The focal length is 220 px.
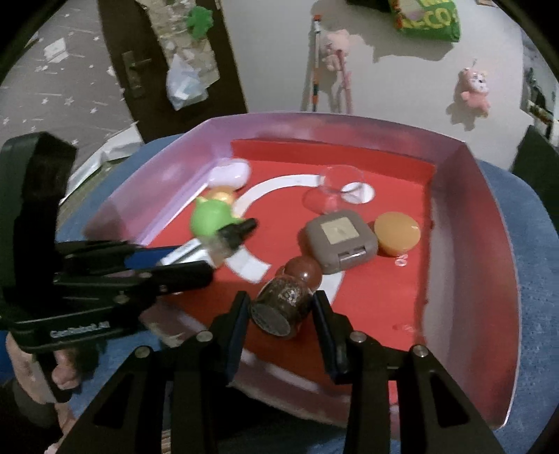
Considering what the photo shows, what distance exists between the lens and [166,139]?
469mm

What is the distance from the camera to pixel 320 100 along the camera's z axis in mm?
1062

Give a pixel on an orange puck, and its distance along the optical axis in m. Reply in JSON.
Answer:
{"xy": [397, 232], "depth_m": 0.141}

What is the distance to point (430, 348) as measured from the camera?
0.10 meters

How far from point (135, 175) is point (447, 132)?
1.35 metres

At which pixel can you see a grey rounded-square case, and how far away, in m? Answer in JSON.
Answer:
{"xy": [341, 241], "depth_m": 0.143}

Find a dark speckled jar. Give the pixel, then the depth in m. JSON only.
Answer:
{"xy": [281, 304], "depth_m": 0.102}

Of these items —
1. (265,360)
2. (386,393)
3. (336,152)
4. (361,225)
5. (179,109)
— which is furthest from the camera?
(179,109)

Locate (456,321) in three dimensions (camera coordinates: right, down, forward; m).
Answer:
(0.119, 0.054, 0.101)

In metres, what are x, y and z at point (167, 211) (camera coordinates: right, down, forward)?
(-0.140, -0.039, 0.239)

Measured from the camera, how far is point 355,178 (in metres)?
0.21

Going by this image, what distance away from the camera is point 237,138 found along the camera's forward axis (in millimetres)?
261

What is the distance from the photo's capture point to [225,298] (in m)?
0.15

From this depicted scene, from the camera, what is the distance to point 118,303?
7.5 centimetres

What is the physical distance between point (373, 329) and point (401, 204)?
0.12 metres

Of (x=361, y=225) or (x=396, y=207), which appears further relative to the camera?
(x=396, y=207)

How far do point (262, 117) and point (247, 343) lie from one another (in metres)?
0.23

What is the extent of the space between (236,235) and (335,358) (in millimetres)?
115

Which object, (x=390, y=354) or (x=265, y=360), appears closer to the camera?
(x=390, y=354)

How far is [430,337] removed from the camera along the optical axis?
10.2 cm
